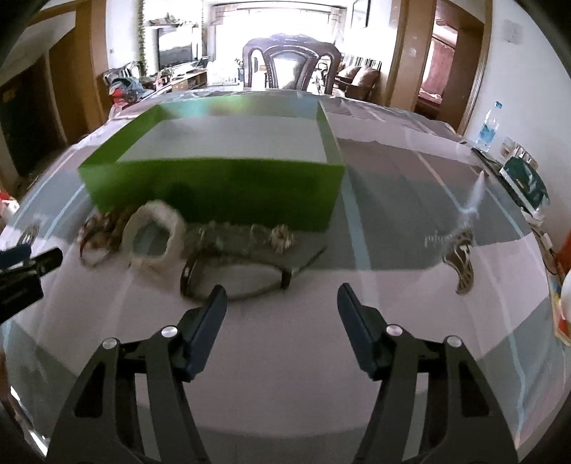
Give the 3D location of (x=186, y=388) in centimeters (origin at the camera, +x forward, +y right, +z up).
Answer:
(11.0, -6.5, -10.5)

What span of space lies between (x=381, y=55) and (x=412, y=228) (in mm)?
2613

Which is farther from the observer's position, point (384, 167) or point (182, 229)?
point (384, 167)

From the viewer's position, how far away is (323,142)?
25.1 centimetres

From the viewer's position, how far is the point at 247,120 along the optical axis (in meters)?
0.305

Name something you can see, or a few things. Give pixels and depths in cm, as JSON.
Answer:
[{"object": "green box", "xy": [213, 186], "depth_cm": 17.4}]

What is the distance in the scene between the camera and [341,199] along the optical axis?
24.8 centimetres

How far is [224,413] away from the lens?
102mm

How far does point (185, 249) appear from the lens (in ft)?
0.602

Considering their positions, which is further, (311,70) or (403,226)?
(311,70)

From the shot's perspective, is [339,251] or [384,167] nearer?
[339,251]

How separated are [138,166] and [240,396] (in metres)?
0.197

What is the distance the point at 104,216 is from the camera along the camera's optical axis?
19.8 cm

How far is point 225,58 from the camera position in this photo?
13.204 ft

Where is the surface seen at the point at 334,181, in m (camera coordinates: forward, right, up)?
(0.167, 0.042, 0.040)

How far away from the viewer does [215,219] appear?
204 mm

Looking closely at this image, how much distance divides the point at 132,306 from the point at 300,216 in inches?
6.62

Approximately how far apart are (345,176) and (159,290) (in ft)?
0.839
